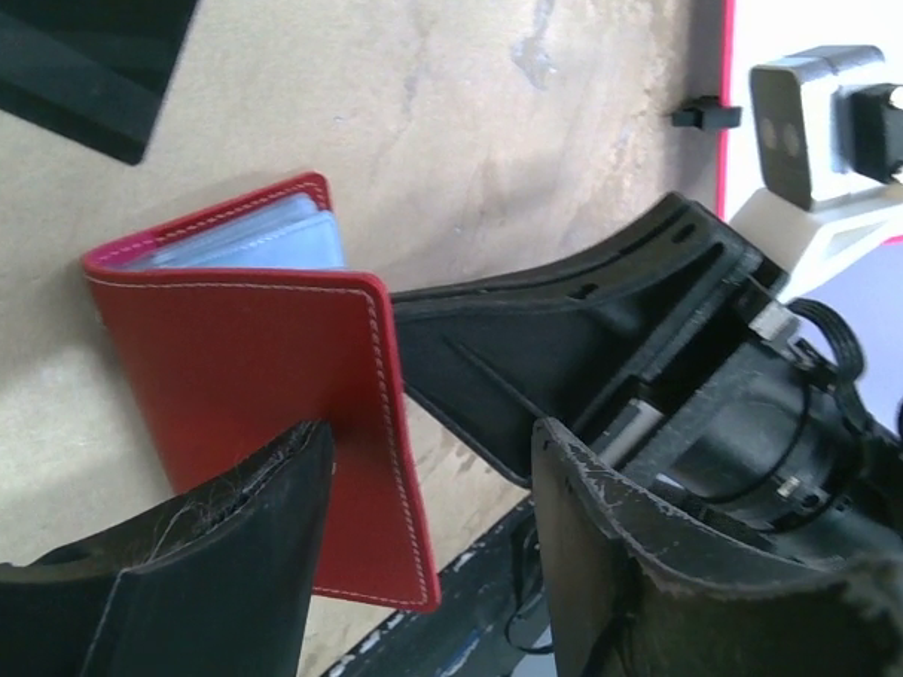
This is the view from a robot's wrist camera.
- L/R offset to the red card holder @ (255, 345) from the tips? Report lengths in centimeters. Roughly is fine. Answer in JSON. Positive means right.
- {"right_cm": -4}
